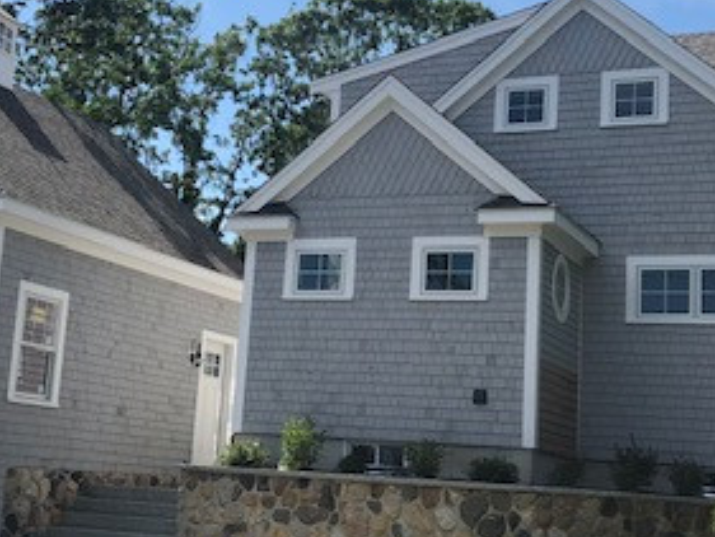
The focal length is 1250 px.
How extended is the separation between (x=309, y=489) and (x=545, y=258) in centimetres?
434

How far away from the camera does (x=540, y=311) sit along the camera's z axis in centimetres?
1565

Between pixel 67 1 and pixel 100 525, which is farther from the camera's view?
pixel 67 1

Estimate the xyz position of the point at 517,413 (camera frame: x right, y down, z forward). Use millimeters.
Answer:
(1948, 1764, 15355)

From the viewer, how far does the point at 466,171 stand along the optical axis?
16.2 meters

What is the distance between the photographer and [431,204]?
16336 mm

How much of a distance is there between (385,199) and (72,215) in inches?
188

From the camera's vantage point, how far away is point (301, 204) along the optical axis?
17.1 meters

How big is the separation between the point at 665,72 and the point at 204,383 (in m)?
9.29

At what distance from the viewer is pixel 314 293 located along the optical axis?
16780 millimetres

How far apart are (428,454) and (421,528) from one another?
1.69m

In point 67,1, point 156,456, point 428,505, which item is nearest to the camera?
point 428,505

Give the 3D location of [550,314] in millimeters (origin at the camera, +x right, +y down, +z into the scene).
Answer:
(2473, 584, 16140)

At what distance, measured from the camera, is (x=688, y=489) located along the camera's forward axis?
1600 centimetres

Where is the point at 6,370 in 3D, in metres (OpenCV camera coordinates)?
(-4.72, 1.37, 16.74)

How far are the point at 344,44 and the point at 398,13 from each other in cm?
193

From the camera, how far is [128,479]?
19276mm

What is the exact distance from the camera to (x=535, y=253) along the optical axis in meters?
15.6

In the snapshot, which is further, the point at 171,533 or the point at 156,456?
the point at 156,456

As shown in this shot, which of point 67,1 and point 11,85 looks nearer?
point 11,85

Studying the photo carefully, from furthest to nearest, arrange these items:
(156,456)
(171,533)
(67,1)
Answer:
1. (67,1)
2. (156,456)
3. (171,533)

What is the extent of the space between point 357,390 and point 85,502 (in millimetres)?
4571

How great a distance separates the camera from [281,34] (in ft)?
121
